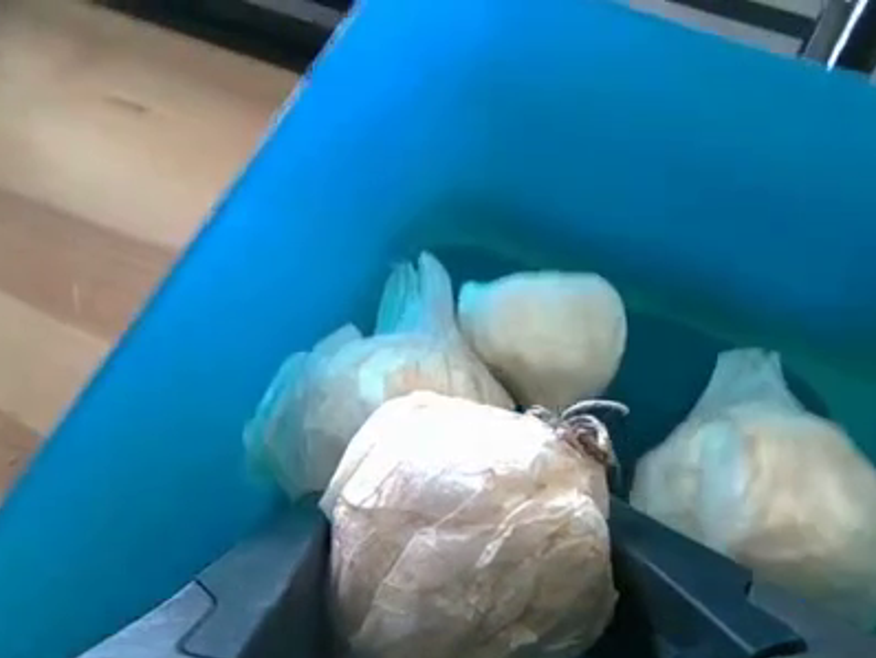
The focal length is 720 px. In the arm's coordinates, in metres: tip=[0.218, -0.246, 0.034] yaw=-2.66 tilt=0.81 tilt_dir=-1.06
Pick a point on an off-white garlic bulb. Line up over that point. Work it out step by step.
Off-white garlic bulb: pixel (454, 549)
Spot straight below the gripper: (465, 519)
Offset right in the image ≈ -0.003 m
Offset up in the image ≈ -0.010 m
Image right, in the arm's axes = (cos(yaw), sin(yaw)) = (cos(-2.66), sin(-2.66)) = (-0.886, -0.463)
Image up, in the arm's axes = (-sin(yaw), cos(yaw)) = (0.463, -0.886)
Move = offset right × image right + offset up × image up = -0.003 × (-0.886, -0.463) + (-0.010) × (0.463, -0.886) = (-0.002, 0.010) m
Goal = tip + move = (0.218, -0.246) + (-0.002, 0.010) = (0.216, -0.236) m
Length of the move = √((-0.002)² + 0.010²) = 0.010 m
Lined up before the move (within 0.02 m)? 0.010 < 0.02, so yes
